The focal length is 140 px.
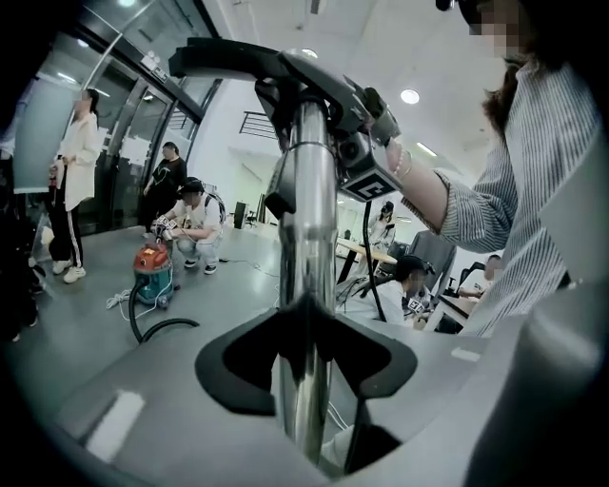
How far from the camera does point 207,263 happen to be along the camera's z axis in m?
1.465

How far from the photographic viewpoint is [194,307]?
937mm

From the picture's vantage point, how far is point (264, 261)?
238.7 cm

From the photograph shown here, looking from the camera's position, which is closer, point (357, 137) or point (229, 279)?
point (357, 137)

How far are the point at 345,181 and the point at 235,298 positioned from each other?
143.1 centimetres

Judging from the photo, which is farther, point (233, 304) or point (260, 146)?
point (260, 146)

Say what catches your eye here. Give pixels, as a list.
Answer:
- wand (311, 284)

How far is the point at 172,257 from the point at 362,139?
2.186 meters

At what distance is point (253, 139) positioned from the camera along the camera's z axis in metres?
3.536

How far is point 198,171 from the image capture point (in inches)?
108.64

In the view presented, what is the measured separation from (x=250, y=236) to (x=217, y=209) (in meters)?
2.479

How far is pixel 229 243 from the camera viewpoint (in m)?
2.719

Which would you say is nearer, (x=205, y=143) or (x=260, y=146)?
(x=205, y=143)

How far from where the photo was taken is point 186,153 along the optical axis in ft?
7.969

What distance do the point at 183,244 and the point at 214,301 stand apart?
2.081ft

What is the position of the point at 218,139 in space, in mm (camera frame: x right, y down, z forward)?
(-2161, -2671, 2914)

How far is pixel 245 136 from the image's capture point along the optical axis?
3506mm

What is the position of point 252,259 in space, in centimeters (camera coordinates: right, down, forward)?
(-83.0, 27.5, 231.7)
